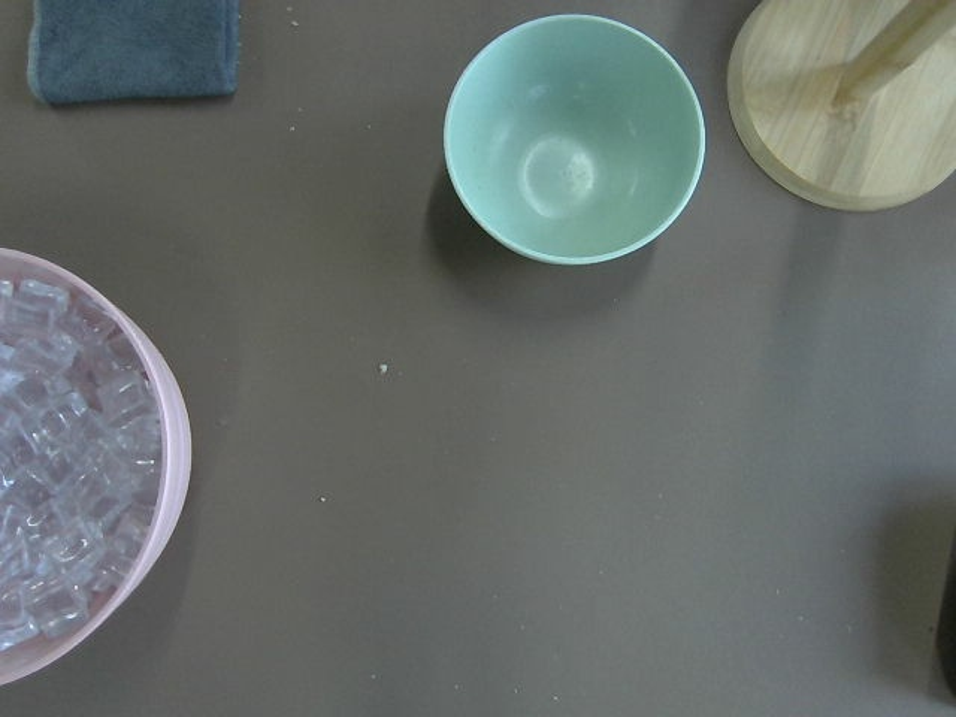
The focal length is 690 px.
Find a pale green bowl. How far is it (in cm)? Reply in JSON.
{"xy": [575, 120], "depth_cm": 40.0}
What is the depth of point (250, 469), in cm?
39.8
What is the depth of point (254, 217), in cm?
41.4
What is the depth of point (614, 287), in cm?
40.6
